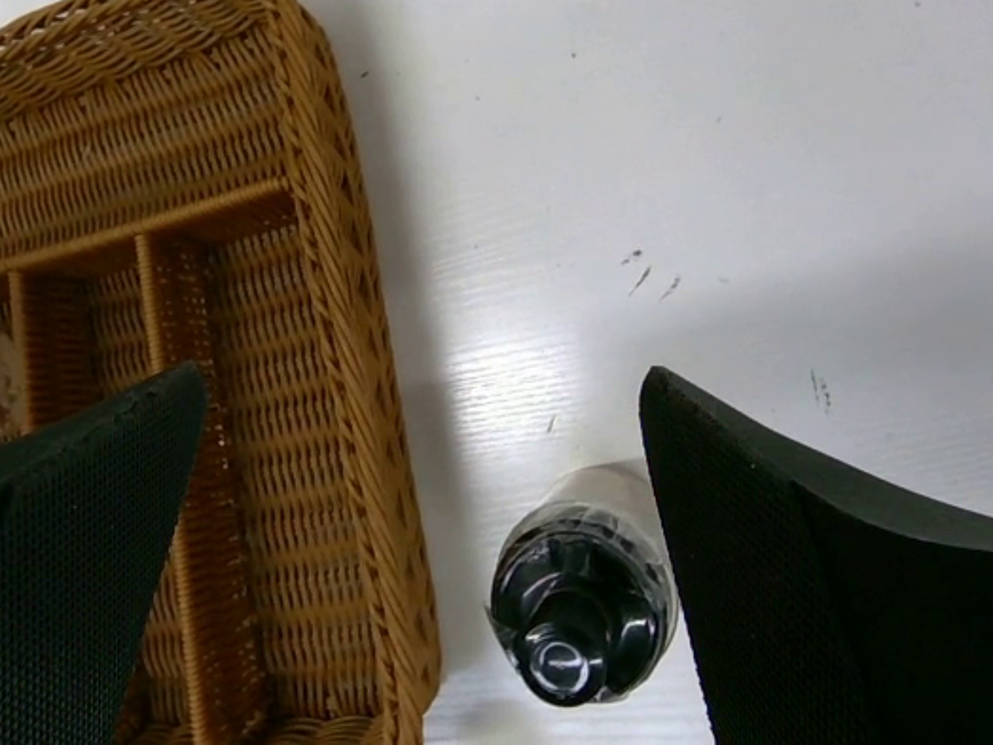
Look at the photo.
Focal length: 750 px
The gap between the jaw tips and the divided wicker tray @ (118,181) is about 13.7 inches.
The separation between the fingertips and the black-lidded bottle @ (586,607) measures 4.5 inches.
